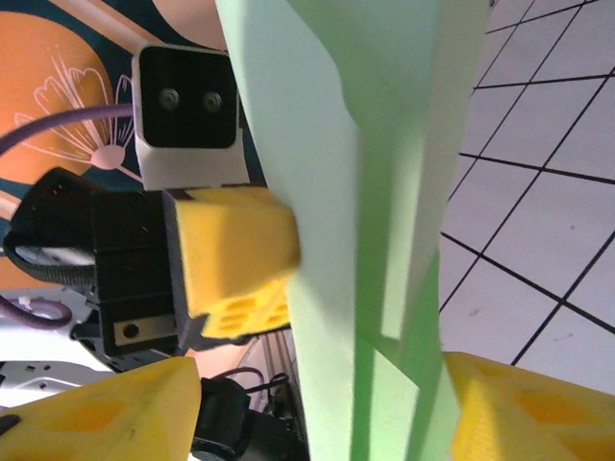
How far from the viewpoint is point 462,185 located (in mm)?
455

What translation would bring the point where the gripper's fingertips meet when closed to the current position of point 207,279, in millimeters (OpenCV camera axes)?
(-28, -23, 6)

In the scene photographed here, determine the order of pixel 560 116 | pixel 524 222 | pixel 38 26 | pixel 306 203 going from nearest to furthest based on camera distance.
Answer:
pixel 306 203
pixel 524 222
pixel 560 116
pixel 38 26

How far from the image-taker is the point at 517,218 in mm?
359

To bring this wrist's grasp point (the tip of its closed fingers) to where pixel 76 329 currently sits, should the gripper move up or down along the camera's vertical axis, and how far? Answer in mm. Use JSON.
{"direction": "down", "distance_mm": 36}

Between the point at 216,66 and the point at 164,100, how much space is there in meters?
0.03

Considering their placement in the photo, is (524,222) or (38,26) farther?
(38,26)

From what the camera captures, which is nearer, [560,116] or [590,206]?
[590,206]

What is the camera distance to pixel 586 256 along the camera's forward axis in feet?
0.93

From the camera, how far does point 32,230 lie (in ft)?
0.66

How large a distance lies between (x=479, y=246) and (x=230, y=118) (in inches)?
11.97

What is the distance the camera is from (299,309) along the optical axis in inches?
4.19

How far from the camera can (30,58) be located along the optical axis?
589 mm

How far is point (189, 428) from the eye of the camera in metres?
0.09

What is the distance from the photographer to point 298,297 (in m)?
0.10

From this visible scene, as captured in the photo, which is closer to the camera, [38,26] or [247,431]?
[247,431]

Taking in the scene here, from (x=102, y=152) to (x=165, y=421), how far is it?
69.2 cm

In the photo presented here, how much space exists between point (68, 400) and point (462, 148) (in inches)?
20.06

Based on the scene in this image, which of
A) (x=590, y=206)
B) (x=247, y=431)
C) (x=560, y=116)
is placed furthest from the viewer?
(x=247, y=431)

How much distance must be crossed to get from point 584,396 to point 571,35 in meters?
0.49

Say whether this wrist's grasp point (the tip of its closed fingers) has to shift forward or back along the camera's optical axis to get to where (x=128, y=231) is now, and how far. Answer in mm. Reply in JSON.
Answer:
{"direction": "forward", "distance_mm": 56}

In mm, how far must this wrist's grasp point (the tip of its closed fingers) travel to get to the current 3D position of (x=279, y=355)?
598

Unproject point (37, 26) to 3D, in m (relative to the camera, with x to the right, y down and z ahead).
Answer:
(-0.414, -0.320, 0.578)

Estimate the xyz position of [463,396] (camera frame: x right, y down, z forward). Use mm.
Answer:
(31, 33, 76)

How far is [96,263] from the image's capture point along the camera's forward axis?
144mm

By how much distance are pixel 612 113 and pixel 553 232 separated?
11.6cm

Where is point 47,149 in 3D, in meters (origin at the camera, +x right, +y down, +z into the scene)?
(-0.440, -0.145, 0.637)
